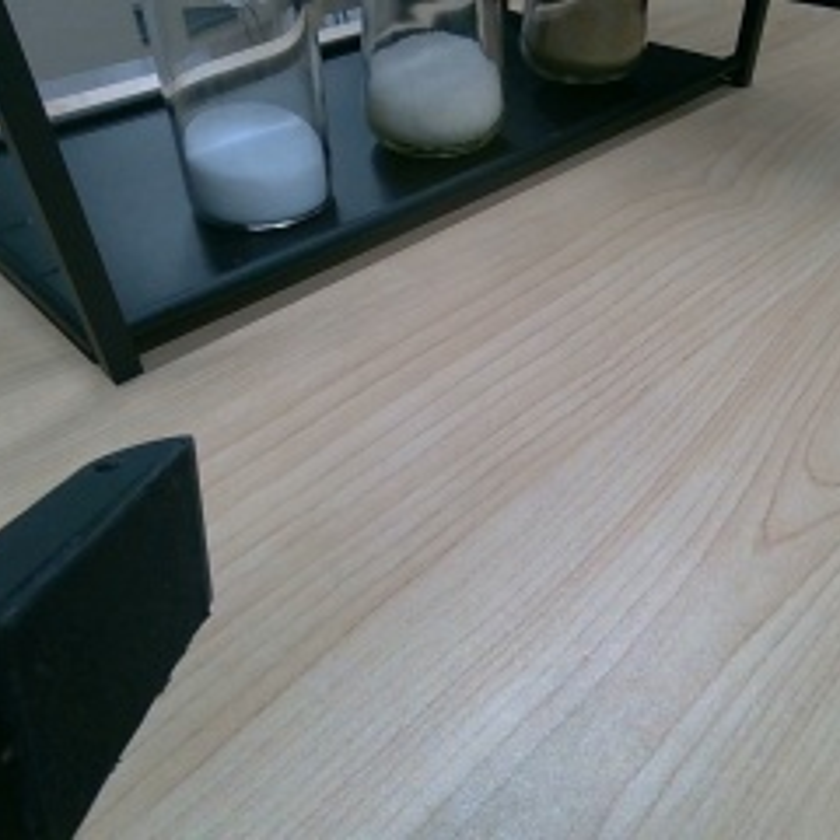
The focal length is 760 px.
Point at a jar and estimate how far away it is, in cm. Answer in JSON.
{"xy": [236, 43], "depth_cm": 24.8}
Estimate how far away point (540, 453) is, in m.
0.213
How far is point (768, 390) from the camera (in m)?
0.233
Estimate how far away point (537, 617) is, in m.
0.172
